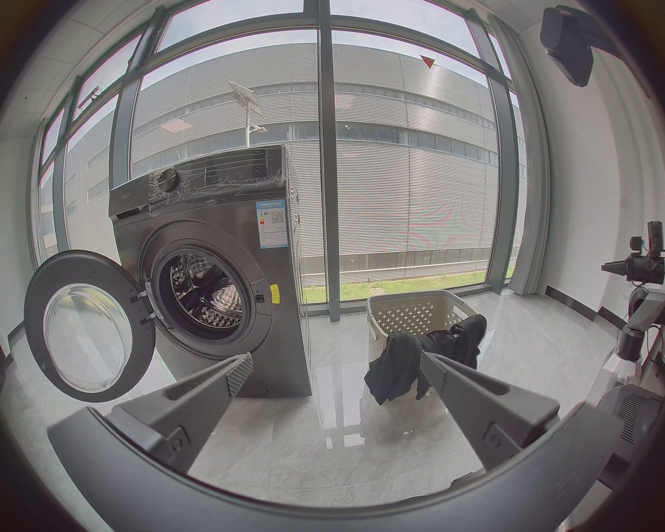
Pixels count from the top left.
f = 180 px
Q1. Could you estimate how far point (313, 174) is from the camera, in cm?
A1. about 93.6 cm

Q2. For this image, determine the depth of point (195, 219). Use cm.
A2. about 36.9 cm

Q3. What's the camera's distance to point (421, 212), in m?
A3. about 1.124 m

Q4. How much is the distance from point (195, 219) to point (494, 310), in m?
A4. about 1.764 m

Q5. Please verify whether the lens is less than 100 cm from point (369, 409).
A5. yes

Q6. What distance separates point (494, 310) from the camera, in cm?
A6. about 105.7 cm

